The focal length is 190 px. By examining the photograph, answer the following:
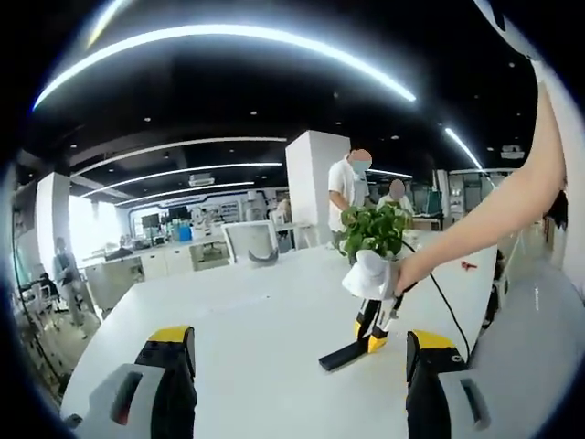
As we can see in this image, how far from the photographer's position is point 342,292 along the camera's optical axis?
611mm

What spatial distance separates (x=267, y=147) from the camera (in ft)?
12.764

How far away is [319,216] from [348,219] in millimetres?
2203

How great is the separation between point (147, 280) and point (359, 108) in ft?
13.165

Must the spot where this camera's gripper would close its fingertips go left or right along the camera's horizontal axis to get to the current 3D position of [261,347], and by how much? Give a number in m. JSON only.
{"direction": "left", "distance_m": 0.087}

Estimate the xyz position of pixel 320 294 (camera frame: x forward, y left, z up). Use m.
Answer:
(0.616, -0.058, -0.198)

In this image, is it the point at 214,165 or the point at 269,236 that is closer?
the point at 269,236

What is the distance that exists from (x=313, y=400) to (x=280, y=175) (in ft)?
17.141

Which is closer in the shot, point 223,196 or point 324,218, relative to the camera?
point 324,218

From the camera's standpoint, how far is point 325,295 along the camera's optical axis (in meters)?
0.596

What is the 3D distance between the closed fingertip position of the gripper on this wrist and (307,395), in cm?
23.2

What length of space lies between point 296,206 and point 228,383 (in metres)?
3.415

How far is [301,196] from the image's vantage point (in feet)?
11.084

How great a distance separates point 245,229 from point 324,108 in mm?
2302

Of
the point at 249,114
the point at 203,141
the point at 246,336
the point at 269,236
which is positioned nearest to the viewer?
the point at 246,336

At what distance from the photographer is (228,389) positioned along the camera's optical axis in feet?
0.781

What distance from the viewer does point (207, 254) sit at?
3447 millimetres

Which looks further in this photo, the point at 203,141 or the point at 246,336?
the point at 203,141

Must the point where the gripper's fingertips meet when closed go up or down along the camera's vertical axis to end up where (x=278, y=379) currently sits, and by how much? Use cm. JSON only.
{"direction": "down", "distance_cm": 20.6}

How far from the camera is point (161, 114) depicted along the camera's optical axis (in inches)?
70.52

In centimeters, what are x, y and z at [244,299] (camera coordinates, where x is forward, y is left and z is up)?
(62.0, 20.1, -22.6)

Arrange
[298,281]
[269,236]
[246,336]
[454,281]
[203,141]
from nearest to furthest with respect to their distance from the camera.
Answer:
1. [246,336]
2. [454,281]
3. [298,281]
4. [269,236]
5. [203,141]

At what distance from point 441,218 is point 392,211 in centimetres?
114.7

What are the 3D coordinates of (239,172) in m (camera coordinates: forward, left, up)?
(4.859, 1.727, 1.668)

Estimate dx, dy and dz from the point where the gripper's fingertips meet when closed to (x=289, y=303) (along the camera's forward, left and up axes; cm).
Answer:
(45.2, 3.9, -16.5)

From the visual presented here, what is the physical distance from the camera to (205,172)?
15.079ft

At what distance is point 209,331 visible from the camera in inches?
16.62
